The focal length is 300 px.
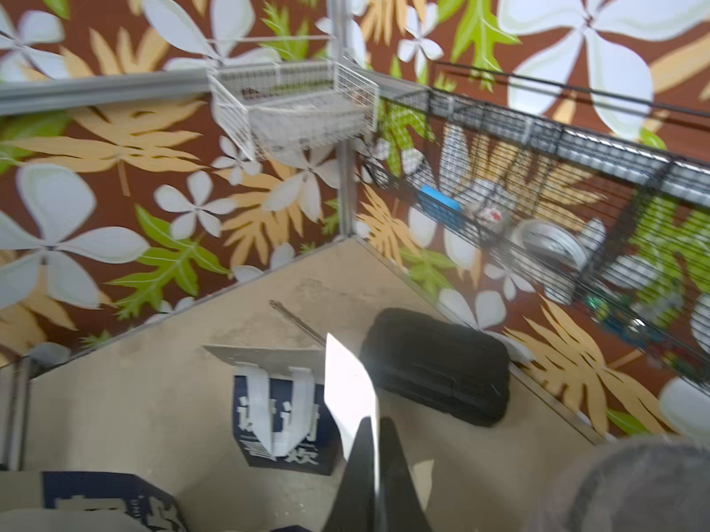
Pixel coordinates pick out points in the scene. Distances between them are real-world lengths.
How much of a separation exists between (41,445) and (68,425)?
1.37 inches

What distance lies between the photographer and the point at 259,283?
74.2 centimetres

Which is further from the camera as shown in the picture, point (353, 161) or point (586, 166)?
point (353, 161)

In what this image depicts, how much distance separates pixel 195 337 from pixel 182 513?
0.959ft

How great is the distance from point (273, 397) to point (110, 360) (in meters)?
0.43

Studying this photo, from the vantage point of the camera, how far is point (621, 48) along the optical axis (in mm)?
295

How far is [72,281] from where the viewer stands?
1.925 feet

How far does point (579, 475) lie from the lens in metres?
0.20

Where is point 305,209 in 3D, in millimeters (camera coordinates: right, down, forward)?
(-130, -144, 817)

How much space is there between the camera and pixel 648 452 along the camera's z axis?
201mm

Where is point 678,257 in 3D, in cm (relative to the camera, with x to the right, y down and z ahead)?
(37.1, -0.9, 31.7)

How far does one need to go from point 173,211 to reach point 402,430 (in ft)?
1.91

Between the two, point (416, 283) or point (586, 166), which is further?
point (416, 283)

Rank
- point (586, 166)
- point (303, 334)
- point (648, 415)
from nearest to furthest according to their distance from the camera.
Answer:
1. point (586, 166)
2. point (648, 415)
3. point (303, 334)

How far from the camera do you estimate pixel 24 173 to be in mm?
479

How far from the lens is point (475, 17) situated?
1.333 ft

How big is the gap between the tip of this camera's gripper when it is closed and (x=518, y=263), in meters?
0.29

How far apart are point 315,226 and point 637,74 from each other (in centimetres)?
71.0

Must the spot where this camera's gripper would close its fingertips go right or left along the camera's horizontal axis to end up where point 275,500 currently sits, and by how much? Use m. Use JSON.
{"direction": "left", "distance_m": 0.116}

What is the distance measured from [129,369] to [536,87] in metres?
0.79

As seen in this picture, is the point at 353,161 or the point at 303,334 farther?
the point at 353,161

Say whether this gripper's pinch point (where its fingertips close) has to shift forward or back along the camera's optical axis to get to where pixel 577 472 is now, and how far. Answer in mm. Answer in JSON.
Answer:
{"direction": "forward", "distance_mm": 105}

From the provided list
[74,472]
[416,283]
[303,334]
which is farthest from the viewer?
[416,283]

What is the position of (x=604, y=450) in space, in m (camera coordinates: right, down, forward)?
(0.183, 0.126, 0.207)

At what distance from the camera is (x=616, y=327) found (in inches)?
10.75

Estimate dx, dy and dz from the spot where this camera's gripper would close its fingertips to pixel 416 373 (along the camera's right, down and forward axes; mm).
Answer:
(93, 111, 384)

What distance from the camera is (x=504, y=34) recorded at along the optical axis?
1.258ft
